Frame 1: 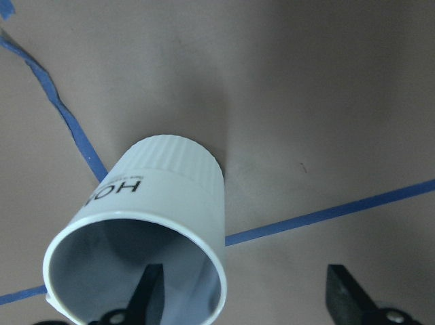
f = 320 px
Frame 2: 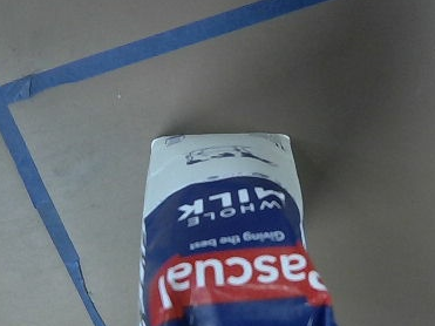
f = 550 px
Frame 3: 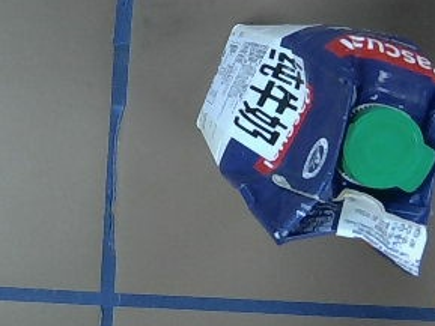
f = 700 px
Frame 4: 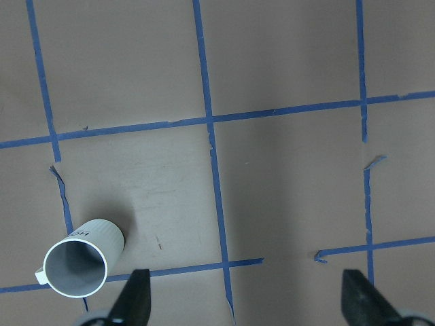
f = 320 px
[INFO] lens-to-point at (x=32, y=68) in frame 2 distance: 282 mm
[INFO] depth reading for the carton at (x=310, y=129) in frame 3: 295 mm
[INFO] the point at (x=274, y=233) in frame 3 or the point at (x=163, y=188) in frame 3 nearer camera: the point at (x=274, y=233) in frame 3
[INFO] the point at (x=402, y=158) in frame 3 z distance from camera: 273 mm
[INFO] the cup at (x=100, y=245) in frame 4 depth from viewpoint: 415 mm
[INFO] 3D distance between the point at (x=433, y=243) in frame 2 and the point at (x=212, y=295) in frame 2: 227 mm
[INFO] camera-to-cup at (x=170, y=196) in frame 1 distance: 139 mm
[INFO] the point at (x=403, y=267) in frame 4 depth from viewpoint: 525 mm
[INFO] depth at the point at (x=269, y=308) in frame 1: 287 mm
